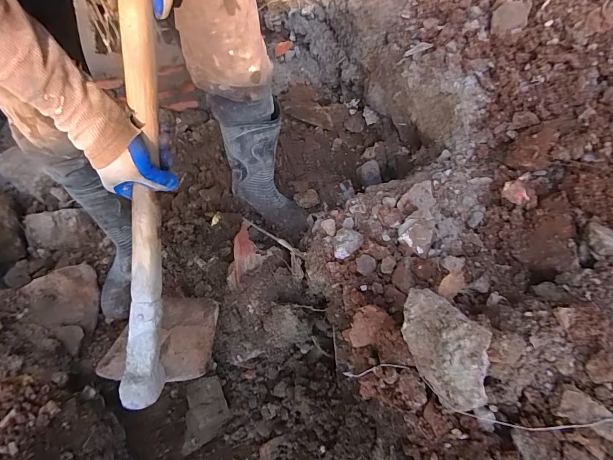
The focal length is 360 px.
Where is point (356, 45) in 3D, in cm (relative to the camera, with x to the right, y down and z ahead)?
(15.7, -58.6, 113.0)

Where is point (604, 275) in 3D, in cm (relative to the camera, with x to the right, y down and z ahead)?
(41.1, 6.2, 49.2)

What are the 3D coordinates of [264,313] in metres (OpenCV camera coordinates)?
(-0.082, 0.164, 0.701)

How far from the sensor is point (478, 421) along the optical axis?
41.0cm

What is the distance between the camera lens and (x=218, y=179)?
1016mm

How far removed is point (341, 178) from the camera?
104.9 cm

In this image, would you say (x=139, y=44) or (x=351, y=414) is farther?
(x=351, y=414)

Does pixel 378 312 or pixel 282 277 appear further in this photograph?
pixel 282 277

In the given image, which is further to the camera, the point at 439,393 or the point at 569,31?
the point at 569,31

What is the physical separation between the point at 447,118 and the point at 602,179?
0.369 metres

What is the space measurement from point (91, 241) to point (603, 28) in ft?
4.315

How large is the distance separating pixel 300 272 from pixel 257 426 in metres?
0.309

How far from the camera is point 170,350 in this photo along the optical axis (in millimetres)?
612

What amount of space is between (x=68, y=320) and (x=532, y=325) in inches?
33.60

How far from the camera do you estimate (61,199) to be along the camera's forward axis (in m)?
1.004

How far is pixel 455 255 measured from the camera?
635 millimetres

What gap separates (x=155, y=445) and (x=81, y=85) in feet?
2.104

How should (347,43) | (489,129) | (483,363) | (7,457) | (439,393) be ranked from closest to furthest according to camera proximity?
(483,363)
(439,393)
(7,457)
(489,129)
(347,43)

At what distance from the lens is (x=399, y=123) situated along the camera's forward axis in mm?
1039

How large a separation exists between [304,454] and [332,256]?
1.165ft

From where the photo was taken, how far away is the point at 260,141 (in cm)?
78.1

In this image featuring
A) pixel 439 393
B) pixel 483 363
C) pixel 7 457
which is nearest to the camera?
pixel 483 363

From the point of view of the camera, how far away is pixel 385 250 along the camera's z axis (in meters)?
0.672
